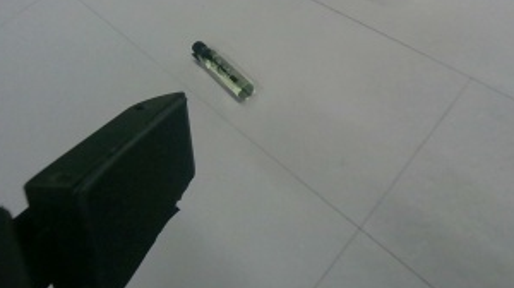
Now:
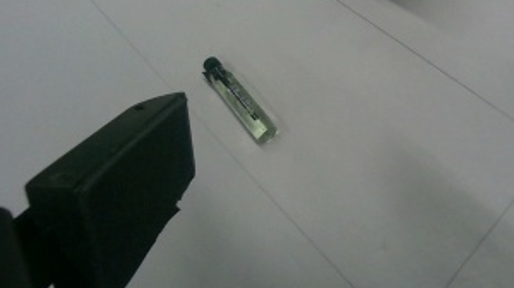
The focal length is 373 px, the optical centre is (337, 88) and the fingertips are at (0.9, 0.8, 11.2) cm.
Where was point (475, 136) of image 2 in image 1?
[411, 77]
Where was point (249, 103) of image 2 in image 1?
[229, 70]
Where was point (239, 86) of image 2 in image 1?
[221, 59]
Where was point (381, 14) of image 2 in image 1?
out of view
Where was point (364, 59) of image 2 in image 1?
[322, 32]
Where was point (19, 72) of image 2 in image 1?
[34, 74]
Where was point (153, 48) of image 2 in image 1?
[150, 43]
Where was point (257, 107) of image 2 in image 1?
[237, 73]
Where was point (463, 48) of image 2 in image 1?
[399, 17]
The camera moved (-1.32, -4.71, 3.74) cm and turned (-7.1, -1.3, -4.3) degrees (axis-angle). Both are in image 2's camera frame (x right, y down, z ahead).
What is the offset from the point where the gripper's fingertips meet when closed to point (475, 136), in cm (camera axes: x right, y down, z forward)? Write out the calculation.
In image 1: (411, 77)
Lens distortion: small
With the camera's turn undone = (411, 77) rotated by (7.1, 1.3, 4.3) degrees = (423, 36)
Shift in y = 36 - 136 = -100 px
Pixels from centre = 36 - 88 = -52 px
Depth = (focal length · move down - pixels from centre · move ahead) / shift = (373 · (-4.71) - (-52) · 3.74) / (-100) = (-1756.83 - (-194.48)) / (-100) = -1562.35 / (-100) = 15.6 cm
Right of the camera = (x - centre x) · depth / focal length = (475 - 337) · 15.6 / 373 = 5.8 cm
Down from the camera = (y - centre y) · depth / focal length = (136 - 88) · 15.6 / 373 = 2.0 cm
From the fingertips = (right, down, depth) - fingertips = (5.8, 2.0, 15.6) - (0.9, 0.8, 11.2) = (4.9, 1.2, 4.4) cm
If I closed now, would that point be between the fingertips? no
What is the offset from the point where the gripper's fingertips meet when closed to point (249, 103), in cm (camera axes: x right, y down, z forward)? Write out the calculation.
In image 1: (229, 70)
Lens distortion: small
With the camera's turn undone = (229, 70) rotated by (7.1, 1.3, 4.3) degrees = (240, 16)
Shift in y = 16 - 103 = -87 px
Pixels from centre = 16 - 88 = -72 px
Depth = (focal length · move down - pixels from centre · move ahead) / shift = (373 · (-4.71) - (-72) · 3.74) / (-87) = (-1756.83 - (-269.28)) / (-87) = -1487.55 / (-87) = 17.1 cm
Right of the camera = (x - centre x) · depth / focal length = (249 - 337) · 17.1 / 373 = -4.0 cm
Down from the camera = (y - centre y) · depth / focal length = (103 - 88) · 17.1 / 373 = 0.7 cm
From the fingertips = (right, down, depth) - fingertips = (-4.0, 0.7, 17.1) - (0.9, 0.8, 11.2) = (-4.9, -0.1, 5.9) cm
If I closed now, would that point be between the fingertips? no
